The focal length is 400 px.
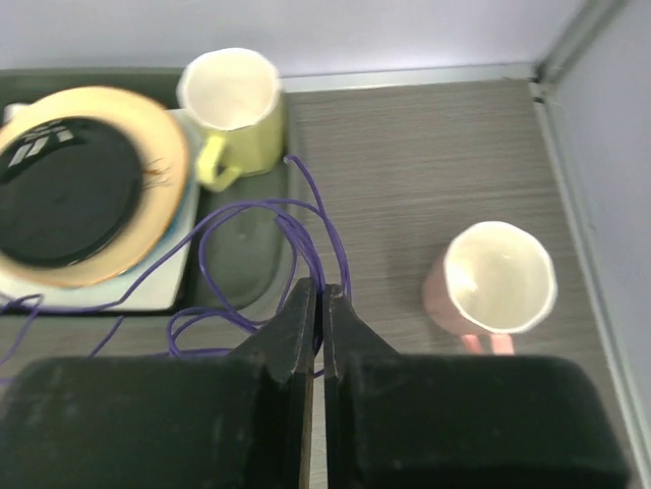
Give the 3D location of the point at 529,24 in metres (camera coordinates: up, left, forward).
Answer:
(0.248, -0.229, 0.447)

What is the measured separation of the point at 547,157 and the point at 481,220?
0.116 metres

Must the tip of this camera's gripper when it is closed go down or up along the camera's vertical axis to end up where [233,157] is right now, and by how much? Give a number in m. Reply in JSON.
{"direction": "up", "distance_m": 0.096}

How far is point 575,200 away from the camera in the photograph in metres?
0.440

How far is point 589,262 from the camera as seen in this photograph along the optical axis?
1.381 ft

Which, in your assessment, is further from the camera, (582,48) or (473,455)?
(582,48)

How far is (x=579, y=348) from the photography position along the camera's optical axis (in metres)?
0.390

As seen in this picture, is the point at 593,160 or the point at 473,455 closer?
the point at 473,455

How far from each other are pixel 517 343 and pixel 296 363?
37.8 cm

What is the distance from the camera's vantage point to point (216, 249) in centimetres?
40.5

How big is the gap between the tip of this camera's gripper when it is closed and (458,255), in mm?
205

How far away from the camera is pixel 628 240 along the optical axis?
0.405 meters

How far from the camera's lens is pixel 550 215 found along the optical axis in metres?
0.430

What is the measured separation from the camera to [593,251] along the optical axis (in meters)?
0.425

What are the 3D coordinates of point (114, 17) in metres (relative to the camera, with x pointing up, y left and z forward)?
(0.222, 0.209, 0.388)

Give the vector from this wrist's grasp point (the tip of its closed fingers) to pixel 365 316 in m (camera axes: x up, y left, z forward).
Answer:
(-0.053, -0.041, 0.245)

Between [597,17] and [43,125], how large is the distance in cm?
56.9

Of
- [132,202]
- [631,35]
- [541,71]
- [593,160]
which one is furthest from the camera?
[541,71]

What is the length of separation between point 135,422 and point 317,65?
501mm

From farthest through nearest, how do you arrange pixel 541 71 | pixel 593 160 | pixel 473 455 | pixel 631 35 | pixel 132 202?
1. pixel 541 71
2. pixel 593 160
3. pixel 631 35
4. pixel 132 202
5. pixel 473 455

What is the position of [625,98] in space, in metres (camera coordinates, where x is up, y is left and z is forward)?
(0.148, -0.302, 0.400)

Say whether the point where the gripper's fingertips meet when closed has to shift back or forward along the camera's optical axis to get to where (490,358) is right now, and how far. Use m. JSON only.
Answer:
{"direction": "back", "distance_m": 0.115}

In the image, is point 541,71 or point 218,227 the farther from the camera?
point 541,71

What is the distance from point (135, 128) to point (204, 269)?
0.147 metres

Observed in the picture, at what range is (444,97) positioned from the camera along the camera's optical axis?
0.472 meters

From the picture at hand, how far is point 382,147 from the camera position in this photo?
1.476ft

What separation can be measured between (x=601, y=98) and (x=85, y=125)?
0.532m
